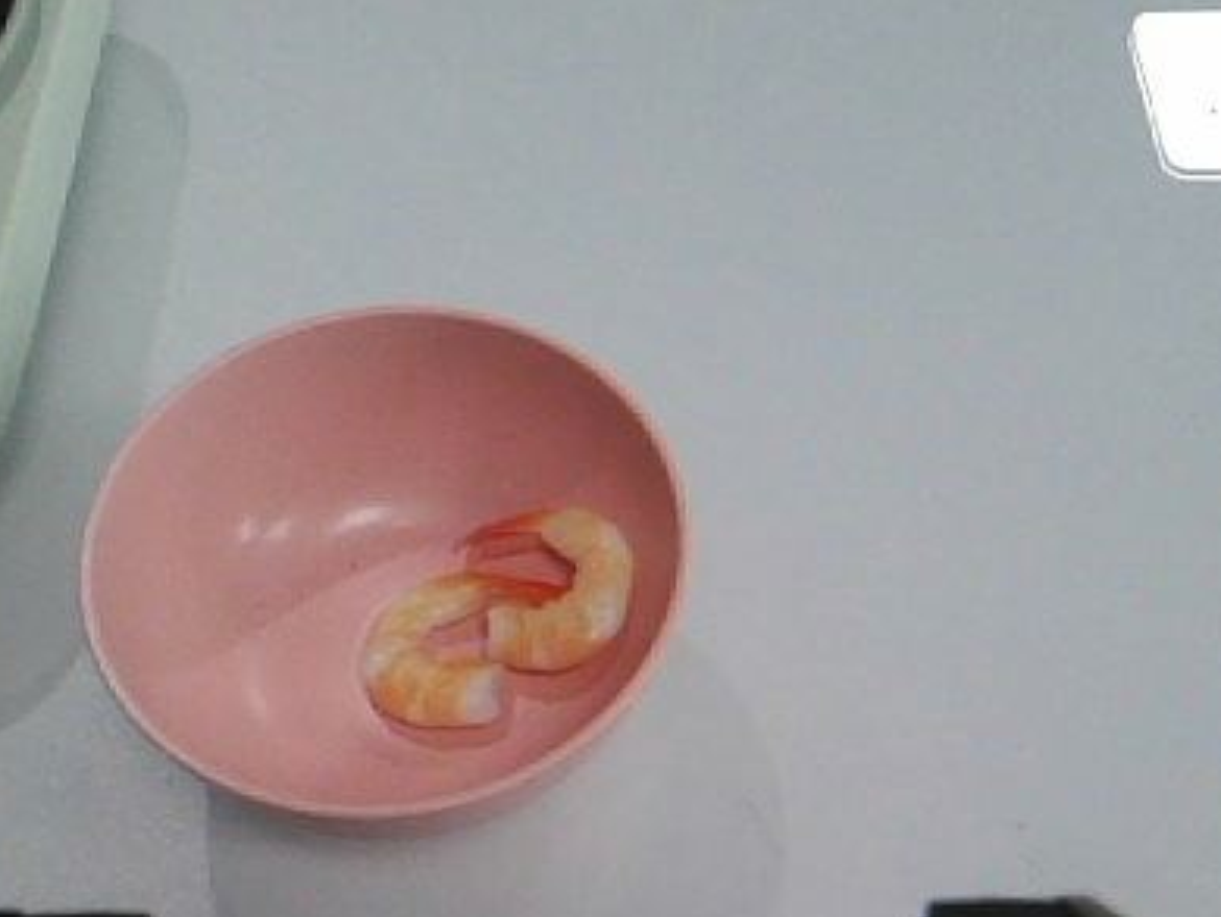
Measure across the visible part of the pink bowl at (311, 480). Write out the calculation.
Physical span: about 13.1 cm
Edge pixels: (82, 564), (684, 564)
Span in pixels = 684 - 82 = 602 px
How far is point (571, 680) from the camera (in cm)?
36.4
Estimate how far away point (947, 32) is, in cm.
50.3
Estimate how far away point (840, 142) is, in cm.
47.9
